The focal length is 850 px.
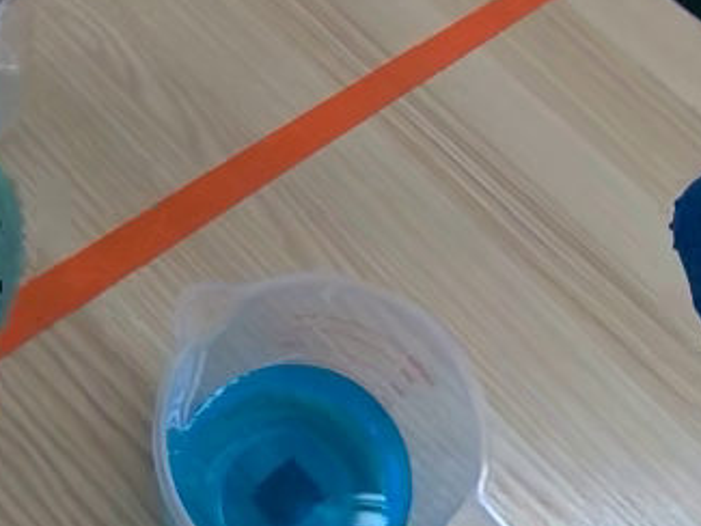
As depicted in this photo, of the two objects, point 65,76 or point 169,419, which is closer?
point 169,419

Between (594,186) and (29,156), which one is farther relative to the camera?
(594,186)

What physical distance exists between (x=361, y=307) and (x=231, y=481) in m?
0.08

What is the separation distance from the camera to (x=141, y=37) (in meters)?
0.41

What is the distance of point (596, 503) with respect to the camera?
34.8cm

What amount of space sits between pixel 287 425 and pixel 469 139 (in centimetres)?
19.1

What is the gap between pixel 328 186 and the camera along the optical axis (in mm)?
392

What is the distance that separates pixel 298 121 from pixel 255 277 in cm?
8.6

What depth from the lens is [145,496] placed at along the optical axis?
12.25 inches

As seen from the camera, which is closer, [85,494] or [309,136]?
[85,494]

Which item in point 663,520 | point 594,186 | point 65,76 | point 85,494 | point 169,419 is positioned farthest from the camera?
point 594,186

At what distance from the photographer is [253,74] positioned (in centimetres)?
41.3

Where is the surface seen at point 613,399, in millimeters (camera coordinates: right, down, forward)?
(117, 61, 373)

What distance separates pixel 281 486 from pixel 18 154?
7.04 inches

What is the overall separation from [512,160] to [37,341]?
0.24m

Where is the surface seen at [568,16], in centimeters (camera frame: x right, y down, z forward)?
(13.2, -15.0, 49.2)

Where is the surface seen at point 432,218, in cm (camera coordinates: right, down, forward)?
(3.9, -2.1, 39.7)

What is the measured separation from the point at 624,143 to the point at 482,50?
0.310ft

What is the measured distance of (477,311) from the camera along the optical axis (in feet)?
1.24

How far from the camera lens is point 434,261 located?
38.5 cm

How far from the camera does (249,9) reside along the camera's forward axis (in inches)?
17.07

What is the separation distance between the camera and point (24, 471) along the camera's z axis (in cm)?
30.6

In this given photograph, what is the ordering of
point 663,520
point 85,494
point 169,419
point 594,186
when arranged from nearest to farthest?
point 169,419, point 85,494, point 663,520, point 594,186
